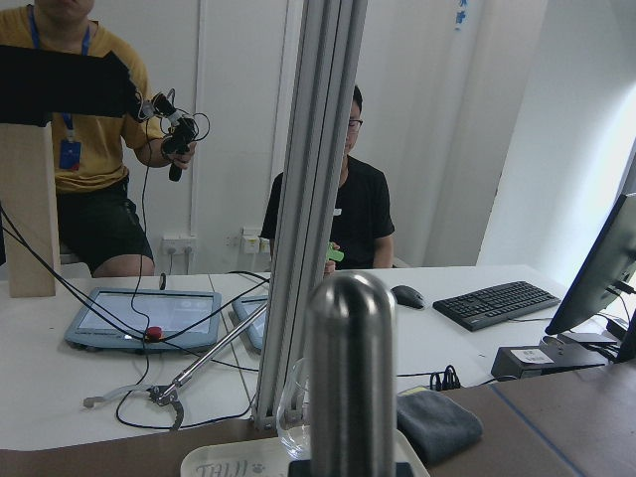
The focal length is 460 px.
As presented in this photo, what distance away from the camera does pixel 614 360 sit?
1.08m

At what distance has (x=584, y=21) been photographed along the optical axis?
2.15 meters

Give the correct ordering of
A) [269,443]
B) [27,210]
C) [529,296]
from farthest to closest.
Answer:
[529,296] → [27,210] → [269,443]

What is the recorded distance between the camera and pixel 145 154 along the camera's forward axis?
162.3 centimetres

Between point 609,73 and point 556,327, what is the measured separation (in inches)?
77.66

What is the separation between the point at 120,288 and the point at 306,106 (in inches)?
32.19

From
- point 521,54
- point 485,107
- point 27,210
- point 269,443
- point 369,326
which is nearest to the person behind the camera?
point 369,326

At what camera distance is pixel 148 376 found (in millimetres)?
876

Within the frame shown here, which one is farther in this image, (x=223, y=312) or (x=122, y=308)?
(x=223, y=312)

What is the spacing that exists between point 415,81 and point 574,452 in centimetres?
239.3

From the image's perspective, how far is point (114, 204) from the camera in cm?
147.0

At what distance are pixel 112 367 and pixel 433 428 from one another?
0.61 meters

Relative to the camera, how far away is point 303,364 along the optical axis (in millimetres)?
476

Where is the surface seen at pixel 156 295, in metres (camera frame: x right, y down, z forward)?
(-0.393, 0.132, 1.123)

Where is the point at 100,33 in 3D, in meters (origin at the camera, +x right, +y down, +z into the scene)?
(-0.727, -0.695, 1.539)

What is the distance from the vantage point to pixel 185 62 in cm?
229.3

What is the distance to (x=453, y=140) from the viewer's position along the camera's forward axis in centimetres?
254.5

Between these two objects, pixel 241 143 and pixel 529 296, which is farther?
pixel 241 143

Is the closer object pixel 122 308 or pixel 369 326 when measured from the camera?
pixel 369 326

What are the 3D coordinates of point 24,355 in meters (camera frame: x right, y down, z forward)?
(-0.568, 0.221, 0.890)

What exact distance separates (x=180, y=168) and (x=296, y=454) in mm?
1015

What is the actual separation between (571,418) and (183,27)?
7.401ft

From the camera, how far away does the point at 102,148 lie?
1.57 m
